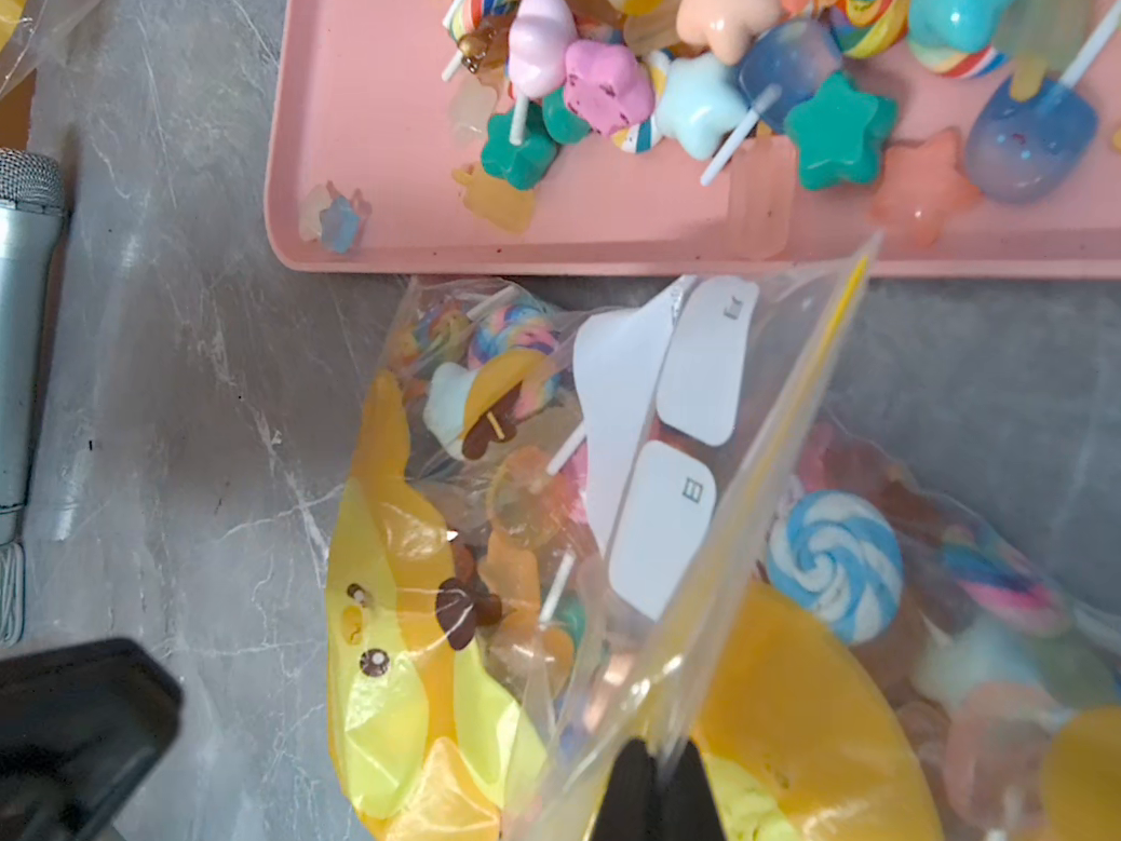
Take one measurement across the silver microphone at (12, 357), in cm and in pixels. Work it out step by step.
Physical span ≈ 23.1 cm
Edges: (8, 541), (18, 151)
Span in pixels = sqrt((18 - 8)^2 + (541 - 151)^2) = 390 px
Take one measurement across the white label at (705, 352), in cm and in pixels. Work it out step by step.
Physical span ≈ 3.1 cm
Edges: (690, 437), (720, 276)
Span in pixels = sqrt((720 - 690)^2 + (437 - 276)^2) = 164 px
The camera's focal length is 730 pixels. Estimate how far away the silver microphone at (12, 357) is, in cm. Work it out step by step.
Depth = focal length * physical span / span in pixels = 730 * 23.1 / 390 = 43.2 cm
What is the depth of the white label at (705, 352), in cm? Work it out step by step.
Depth = focal length * physical span / span in pixels = 730 * 3.1 / 164 = 13.8 cm
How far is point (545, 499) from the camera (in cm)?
17.2
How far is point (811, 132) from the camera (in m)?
0.158
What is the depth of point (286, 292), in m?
0.311
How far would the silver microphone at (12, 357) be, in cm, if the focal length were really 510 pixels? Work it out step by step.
Depth = focal length * physical span / span in pixels = 510 * 23.1 / 390 = 30.2 cm
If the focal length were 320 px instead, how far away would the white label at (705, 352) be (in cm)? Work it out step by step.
Depth = focal length * physical span / span in pixels = 320 * 3.1 / 164 = 6.0 cm
